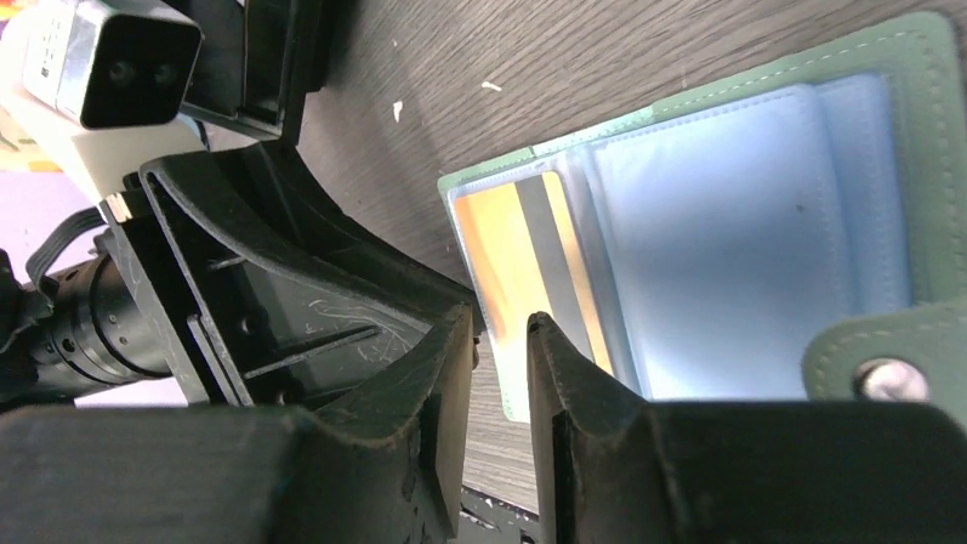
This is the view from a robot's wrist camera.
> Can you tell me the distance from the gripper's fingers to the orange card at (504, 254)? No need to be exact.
roughly 40 mm
